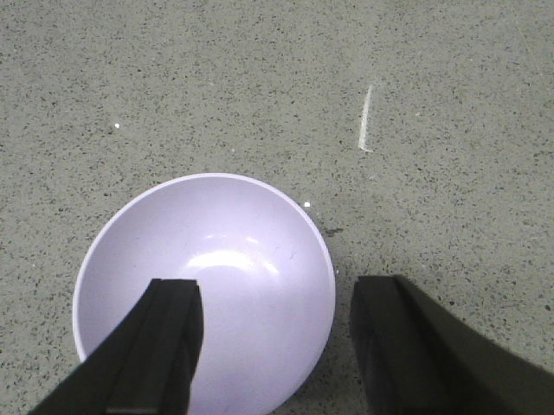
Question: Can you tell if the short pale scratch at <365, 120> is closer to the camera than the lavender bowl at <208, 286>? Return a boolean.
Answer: False

